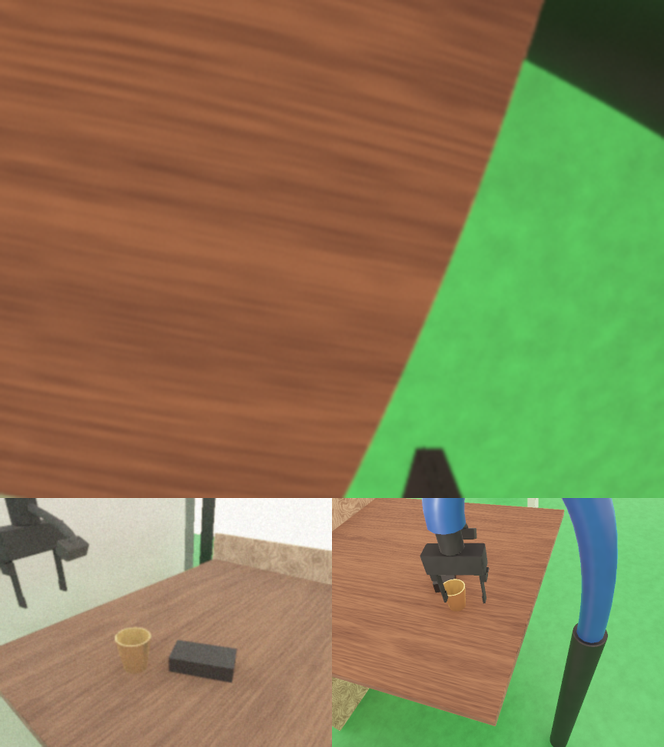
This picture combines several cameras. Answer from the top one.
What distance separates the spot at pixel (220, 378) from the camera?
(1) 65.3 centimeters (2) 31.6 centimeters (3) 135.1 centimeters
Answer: (2)
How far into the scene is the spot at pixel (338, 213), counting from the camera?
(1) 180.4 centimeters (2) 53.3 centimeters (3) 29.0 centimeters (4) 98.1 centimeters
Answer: (3)
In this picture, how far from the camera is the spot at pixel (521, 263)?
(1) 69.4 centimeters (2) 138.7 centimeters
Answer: (2)
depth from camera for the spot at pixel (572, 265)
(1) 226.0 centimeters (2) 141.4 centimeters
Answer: (2)
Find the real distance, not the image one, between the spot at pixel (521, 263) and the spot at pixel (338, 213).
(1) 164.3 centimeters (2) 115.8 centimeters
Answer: (2)
